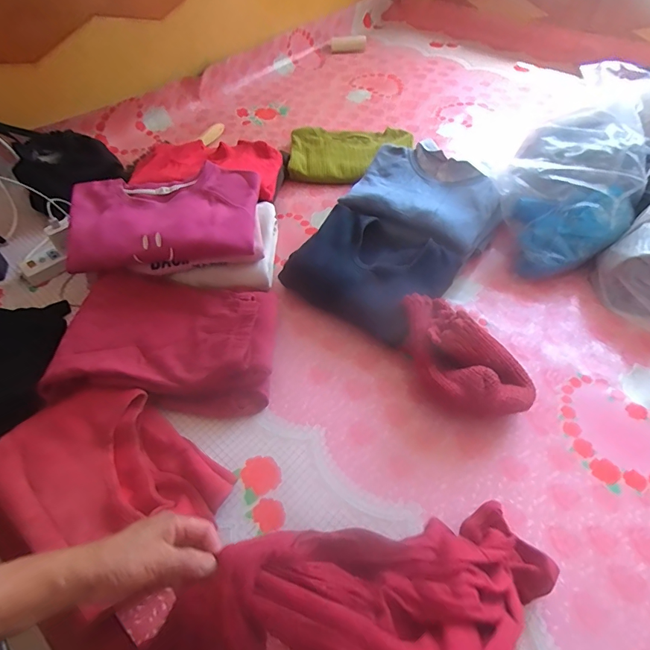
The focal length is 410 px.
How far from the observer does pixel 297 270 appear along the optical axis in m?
0.816

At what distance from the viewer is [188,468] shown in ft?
1.904

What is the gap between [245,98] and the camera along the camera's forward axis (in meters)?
1.325

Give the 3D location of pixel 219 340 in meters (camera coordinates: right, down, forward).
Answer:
(-0.169, 0.025, 0.665)

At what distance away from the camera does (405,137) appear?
1.139 metres

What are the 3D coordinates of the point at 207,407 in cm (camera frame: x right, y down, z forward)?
(-18.1, 12.7, 63.9)

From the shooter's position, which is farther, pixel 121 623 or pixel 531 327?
pixel 531 327

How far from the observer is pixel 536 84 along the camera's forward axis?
54.25 inches

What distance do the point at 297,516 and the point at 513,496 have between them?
0.983 feet

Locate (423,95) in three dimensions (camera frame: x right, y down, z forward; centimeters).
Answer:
(32.0, -75.1, 135.3)

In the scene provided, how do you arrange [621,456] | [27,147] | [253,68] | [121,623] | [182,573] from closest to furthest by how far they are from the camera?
[182,573], [121,623], [621,456], [27,147], [253,68]

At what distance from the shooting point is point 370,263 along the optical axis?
789 mm

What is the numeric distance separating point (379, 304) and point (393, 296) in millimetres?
31

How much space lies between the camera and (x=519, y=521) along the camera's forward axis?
55.6 cm

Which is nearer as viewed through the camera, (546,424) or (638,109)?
(546,424)

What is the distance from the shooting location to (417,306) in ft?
2.236

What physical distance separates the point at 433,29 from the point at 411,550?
6.228 feet

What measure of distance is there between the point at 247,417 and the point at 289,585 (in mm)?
287

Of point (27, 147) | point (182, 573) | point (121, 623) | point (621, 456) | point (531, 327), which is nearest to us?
point (182, 573)

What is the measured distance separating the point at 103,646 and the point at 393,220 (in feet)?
2.519

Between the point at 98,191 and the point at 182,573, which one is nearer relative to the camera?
the point at 182,573

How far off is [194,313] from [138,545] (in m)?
0.389

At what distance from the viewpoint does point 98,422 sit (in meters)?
0.605
